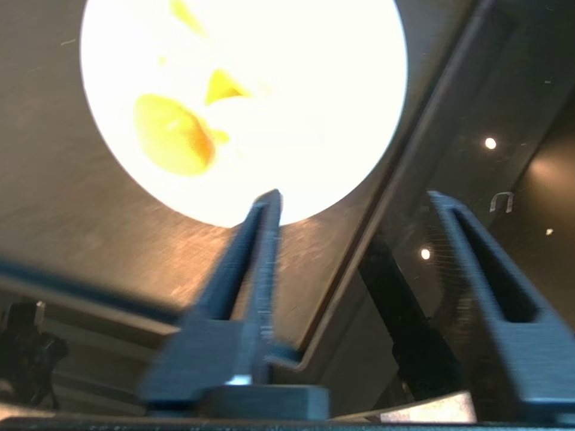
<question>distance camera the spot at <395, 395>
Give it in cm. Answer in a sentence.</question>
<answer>That's 25.8 cm.</answer>
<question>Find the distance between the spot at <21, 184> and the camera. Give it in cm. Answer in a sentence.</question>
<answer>The depth is 21.0 cm.</answer>
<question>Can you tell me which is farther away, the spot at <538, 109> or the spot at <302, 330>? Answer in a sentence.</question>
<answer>The farther one is the spot at <302, 330>.</answer>
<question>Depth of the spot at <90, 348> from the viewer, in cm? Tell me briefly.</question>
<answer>24.6 cm or so.</answer>
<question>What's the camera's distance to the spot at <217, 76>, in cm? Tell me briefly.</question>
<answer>Close to 18.0 cm.</answer>
